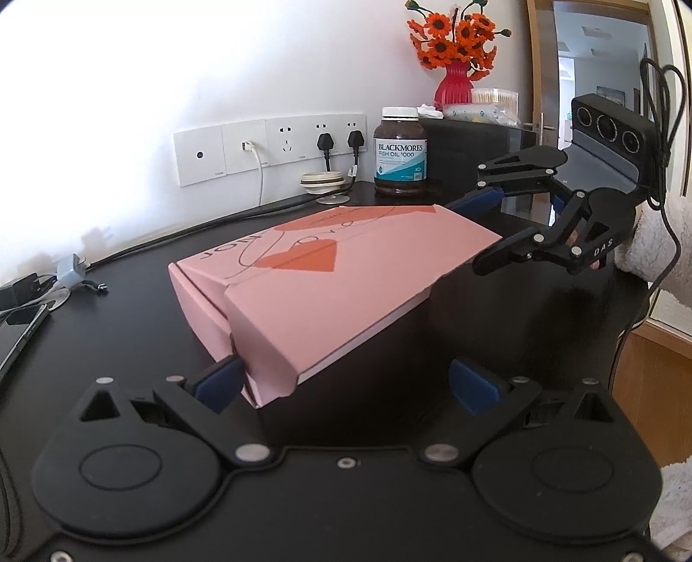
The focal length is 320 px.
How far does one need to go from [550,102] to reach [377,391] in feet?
6.37

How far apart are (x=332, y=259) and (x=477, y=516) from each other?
129 millimetres

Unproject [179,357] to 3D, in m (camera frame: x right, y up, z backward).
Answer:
(-0.122, -0.055, -0.211)

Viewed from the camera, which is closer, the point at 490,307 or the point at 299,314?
the point at 299,314

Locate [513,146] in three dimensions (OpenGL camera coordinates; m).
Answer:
(0.306, 0.249, -0.494)

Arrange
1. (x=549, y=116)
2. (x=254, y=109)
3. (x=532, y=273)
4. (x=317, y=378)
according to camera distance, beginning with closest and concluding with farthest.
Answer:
(x=317, y=378) → (x=532, y=273) → (x=254, y=109) → (x=549, y=116)

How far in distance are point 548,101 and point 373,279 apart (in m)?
1.84

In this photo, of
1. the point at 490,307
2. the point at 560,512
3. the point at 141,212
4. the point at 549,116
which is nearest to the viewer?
the point at 560,512

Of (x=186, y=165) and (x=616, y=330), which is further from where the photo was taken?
(x=186, y=165)

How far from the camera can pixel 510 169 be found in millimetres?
242

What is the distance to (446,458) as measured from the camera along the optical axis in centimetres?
5.6

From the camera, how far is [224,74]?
433 mm

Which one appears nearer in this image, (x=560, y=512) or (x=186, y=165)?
(x=560, y=512)

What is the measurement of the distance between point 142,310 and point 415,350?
250 millimetres

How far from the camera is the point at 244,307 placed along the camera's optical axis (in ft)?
0.42

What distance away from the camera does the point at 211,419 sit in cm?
7.3

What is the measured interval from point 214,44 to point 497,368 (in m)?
0.59

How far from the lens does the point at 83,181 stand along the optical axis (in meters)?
0.34

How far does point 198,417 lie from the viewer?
0.07 meters

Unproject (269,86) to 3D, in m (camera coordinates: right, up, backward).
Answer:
(-0.138, 0.357, -0.496)

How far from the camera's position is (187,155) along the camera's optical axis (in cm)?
44.5

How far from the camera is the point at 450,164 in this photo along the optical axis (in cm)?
57.7

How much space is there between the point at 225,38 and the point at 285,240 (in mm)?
481
